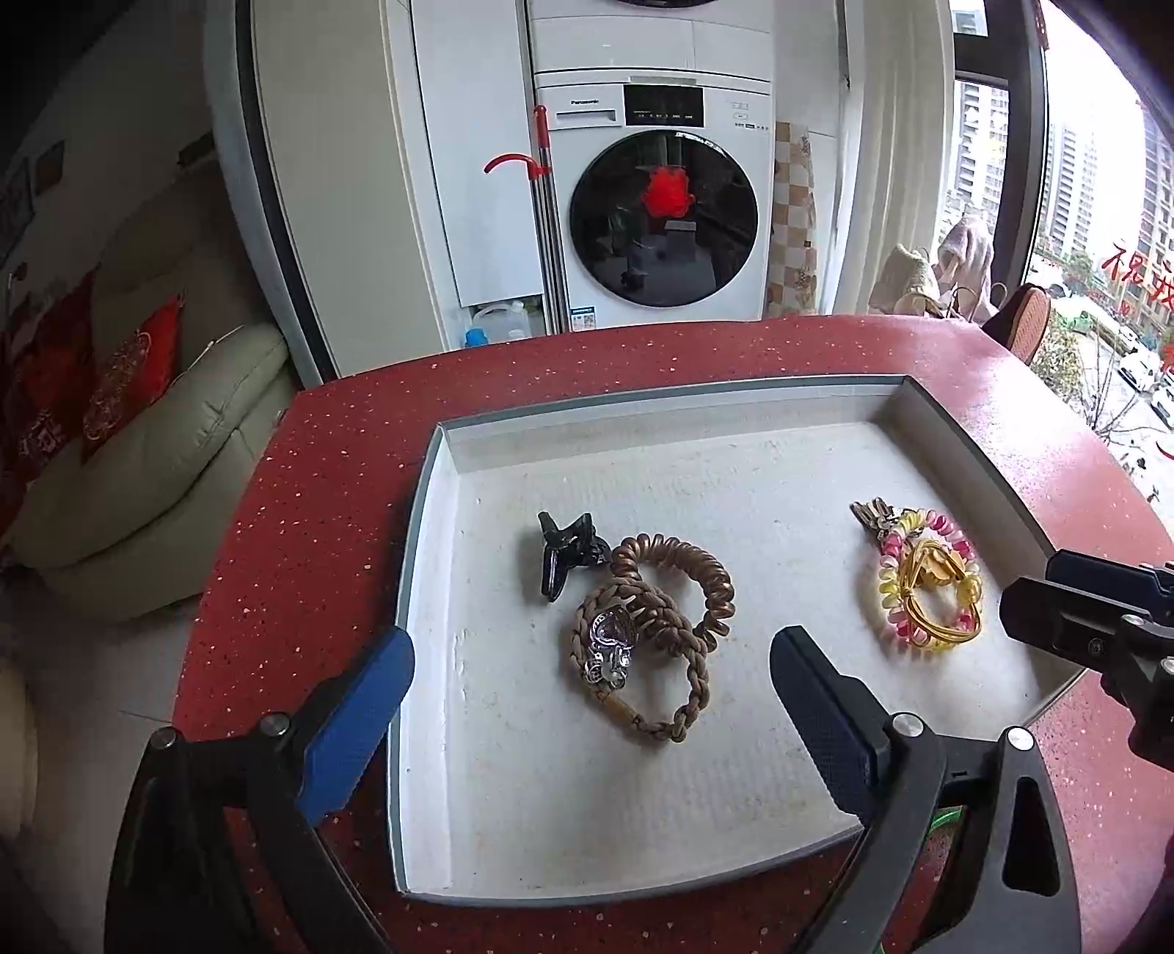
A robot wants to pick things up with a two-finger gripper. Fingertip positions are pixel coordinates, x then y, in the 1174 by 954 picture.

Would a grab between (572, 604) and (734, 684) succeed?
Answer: Yes

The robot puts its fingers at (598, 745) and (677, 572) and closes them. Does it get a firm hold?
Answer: No

